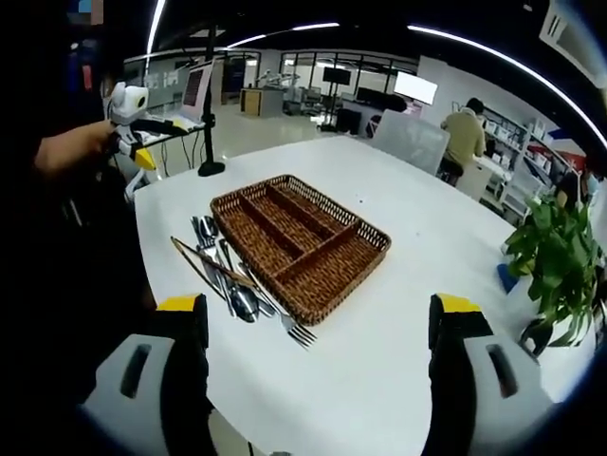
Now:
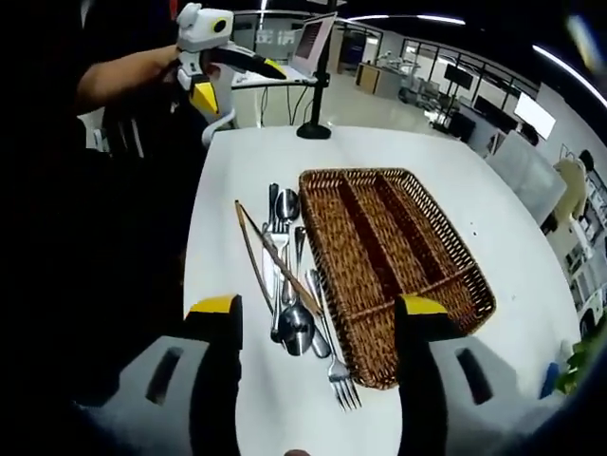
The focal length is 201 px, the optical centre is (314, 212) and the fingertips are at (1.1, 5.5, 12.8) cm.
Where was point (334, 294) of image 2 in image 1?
[258, 268]
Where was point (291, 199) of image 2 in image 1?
[209, 222]
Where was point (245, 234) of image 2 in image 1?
[186, 257]
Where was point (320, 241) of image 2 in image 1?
[239, 243]
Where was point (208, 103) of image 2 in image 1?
[149, 163]
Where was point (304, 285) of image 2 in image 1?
[237, 273]
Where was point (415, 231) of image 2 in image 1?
[306, 215]
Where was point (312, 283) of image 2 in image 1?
[242, 271]
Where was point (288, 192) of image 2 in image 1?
[206, 218]
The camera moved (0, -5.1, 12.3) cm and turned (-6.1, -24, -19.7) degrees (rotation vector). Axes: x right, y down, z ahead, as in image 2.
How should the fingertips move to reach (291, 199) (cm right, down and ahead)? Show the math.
Match in image 1: (209, 222)
Lens distortion: too large to triangulate
Depth ≈ 34.9 cm
Right of the camera = (x − centre x) × depth ÷ focal length = (291 − 314) × 34.9 ÷ 201 = -4.0 cm
Down from the camera = (y − centre y) × depth ÷ focal length = (199 − 212) × 34.9 ÷ 201 = -2.3 cm
Offset = (right, down, depth) − fingertips = (-4.0, -2.3, 34.9) − (1.1, 5.5, 12.8) = (-5.1, -7.8, 22.1) cm
Between the fingers? no
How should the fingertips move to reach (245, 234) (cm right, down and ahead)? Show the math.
Match in image 1: (186, 257)
Lens distortion: too large to triangulate
Depth ≈ 30.8 cm
Right of the camera ≈ -11.1 cm
Down from the camera ≈ 3.5 cm
Offset = (right, down, depth) − fingertips = (-11.1, 3.5, 30.8) − (1.1, 5.5, 12.8) = (-12.2, -2.0, 18.0) cm
Between the fingers? no
